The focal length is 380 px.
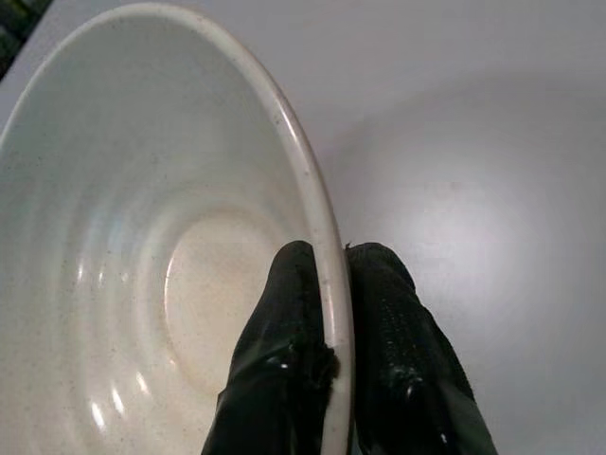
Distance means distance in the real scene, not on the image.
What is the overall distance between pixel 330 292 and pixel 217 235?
8.5 centimetres

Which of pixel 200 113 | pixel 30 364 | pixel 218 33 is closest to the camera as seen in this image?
pixel 218 33

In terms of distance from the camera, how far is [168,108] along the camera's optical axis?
126mm

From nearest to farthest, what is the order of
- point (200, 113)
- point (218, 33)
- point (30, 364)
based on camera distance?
point (218, 33) < point (200, 113) < point (30, 364)

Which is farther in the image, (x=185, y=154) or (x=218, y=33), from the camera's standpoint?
(x=185, y=154)

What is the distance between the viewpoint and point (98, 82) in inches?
5.06

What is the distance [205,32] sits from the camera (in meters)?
0.084

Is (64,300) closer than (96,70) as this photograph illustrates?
No

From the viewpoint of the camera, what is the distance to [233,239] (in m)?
0.137

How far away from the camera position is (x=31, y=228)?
164 millimetres

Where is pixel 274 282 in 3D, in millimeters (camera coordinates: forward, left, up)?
(73, 5, -11)

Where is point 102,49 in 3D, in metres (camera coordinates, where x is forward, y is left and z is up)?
(0.118, 0.061, 0.054)

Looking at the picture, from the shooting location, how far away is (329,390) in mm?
63

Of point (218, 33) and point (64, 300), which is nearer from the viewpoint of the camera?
point (218, 33)

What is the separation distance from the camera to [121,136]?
0.141 m

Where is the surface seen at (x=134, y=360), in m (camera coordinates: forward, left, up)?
(0.160, 0.068, -0.056)

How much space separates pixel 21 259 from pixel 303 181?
0.157 meters

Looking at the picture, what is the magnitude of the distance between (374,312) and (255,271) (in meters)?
0.069

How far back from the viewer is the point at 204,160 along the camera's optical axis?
13.5cm

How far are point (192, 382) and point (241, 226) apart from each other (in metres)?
0.062

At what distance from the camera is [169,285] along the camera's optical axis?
16.0cm

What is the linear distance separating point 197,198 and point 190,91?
0.141 ft
